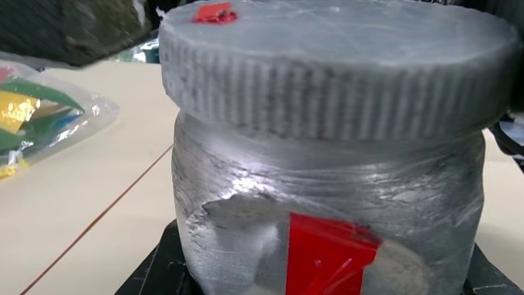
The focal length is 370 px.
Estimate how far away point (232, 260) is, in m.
0.06
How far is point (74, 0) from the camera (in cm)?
5.5
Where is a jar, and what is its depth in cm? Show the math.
Position in the image: (329, 268)
Edge pixels: (176, 201), (482, 201)
Size in pixels = 482 − 176 = 306 px
Physical size ≈ 4.9 cm
Depth = focal length × physical size ÷ size in pixels = 370 × 4.9 ÷ 306 = 5.9 cm
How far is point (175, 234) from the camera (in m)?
0.07
